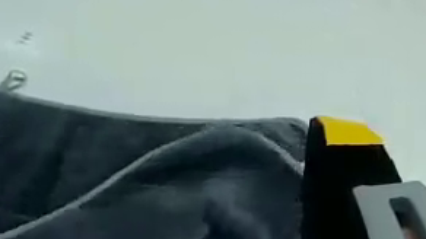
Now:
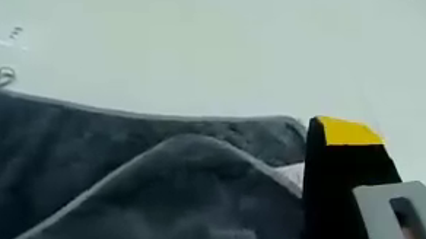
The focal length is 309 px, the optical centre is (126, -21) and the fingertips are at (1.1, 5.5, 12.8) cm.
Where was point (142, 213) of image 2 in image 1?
[147, 207]
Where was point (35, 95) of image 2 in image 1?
[46, 99]
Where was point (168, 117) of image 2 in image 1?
[175, 119]
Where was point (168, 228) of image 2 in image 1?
[174, 221]
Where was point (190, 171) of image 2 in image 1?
[197, 167]
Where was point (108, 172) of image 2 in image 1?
[116, 171]
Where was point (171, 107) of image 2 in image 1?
[178, 110]
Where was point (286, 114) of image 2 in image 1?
[292, 116]
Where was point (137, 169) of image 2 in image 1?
[145, 167]
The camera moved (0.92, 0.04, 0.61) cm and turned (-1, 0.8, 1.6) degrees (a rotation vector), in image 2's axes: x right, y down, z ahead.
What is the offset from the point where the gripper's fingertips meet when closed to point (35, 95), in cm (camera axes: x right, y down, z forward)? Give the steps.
Same point in image 1: (46, 99)
Lens distortion: large, but it mostly cancels out here
With the camera's turn undone = (46, 99) rotated by (1, -0.8, -1.6) degrees = (45, 95)
Shift in x = 45 − 35 = 10 px
Pixels from centre = 45 − 126 = -81 px
Depth = (focal length × move right − pixels from centre × move ahead) / shift = (309 × 0.92 − (-81) × 0.61) / 10 = (284.28 − (-49.41)) / 10 = 333.69 / 10 = 33.4 cm
Right of the camera ≈ -10.6 cm
Down from the camera ≈ 13.7 cm
From the fingertips = (right, down, depth) − fingertips = (-10.6, 13.7, 33.4) − (1.1, 5.5, 12.8) = (-11.7, 8.2, 20.6) cm
Is that point where the fingertips would close? no
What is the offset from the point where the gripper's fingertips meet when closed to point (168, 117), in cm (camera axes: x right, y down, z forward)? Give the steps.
Same point in image 1: (175, 119)
Lens distortion: too large to triangulate
Depth by eye ≈ 30.0 cm
Right of the camera ≈ 4.4 cm
Down from the camera ≈ 14.6 cm
From the fingertips = (right, down, depth) − fingertips = (4.4, 14.6, 30.0) − (1.1, 5.5, 12.8) = (3.3, 9.1, 17.2) cm
Is that point where the fingertips would close? no
